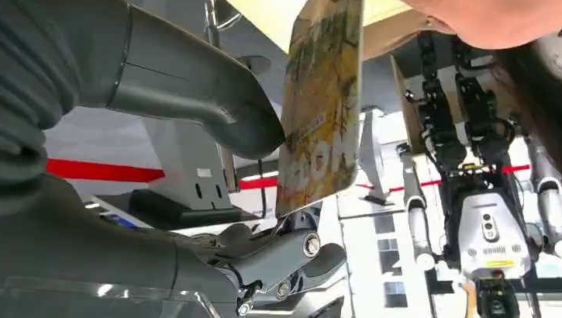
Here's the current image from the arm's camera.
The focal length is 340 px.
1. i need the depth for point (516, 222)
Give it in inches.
59.3
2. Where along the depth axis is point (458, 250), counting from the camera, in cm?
157.4
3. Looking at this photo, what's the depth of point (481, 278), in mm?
1503
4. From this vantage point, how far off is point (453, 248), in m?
1.599
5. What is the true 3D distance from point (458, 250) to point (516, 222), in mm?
278
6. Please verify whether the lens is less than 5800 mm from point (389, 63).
Yes.
